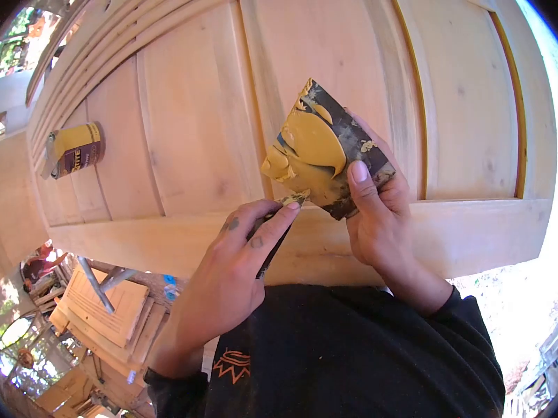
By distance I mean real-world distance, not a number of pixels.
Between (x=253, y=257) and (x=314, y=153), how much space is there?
0.102 meters

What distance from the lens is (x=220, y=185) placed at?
12.43 inches

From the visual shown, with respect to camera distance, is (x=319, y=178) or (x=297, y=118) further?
(x=319, y=178)

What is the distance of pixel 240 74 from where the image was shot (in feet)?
0.808

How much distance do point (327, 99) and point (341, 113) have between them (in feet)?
0.050

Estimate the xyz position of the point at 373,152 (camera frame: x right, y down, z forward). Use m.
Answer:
(0.076, -0.045, 0.156)

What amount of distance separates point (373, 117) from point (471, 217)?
0.214 meters

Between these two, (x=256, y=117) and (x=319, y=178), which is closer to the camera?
(x=319, y=178)

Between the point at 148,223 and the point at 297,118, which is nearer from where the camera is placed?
the point at 297,118

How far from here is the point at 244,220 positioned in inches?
7.30

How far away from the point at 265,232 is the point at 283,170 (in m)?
0.069

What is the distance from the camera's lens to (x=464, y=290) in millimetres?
1160

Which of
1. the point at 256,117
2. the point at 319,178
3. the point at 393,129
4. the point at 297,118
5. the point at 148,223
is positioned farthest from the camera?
the point at 148,223

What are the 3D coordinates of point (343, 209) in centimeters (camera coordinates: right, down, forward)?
(6.4, 0.0, 20.7)

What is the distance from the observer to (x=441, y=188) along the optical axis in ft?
0.774

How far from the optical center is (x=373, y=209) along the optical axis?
158 millimetres

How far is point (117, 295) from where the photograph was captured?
70.29 inches

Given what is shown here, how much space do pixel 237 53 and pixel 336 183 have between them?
225 mm

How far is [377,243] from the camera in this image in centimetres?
15.8

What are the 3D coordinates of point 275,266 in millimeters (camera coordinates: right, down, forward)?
(-6, 89, 327)

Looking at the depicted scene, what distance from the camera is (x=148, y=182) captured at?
34.7cm

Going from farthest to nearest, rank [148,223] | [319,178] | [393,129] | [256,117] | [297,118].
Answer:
[148,223], [256,117], [393,129], [319,178], [297,118]

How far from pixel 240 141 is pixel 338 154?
6.16 inches
